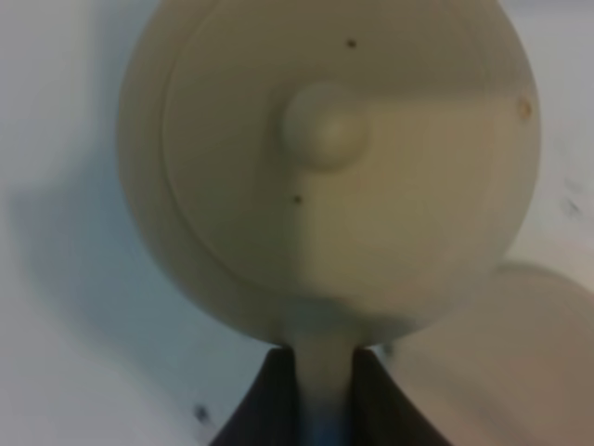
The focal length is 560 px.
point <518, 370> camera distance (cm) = 23.8
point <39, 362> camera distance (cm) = 31.2
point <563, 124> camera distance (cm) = 23.1
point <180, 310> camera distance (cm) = 28.6
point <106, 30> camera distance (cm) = 27.6
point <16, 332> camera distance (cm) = 31.4
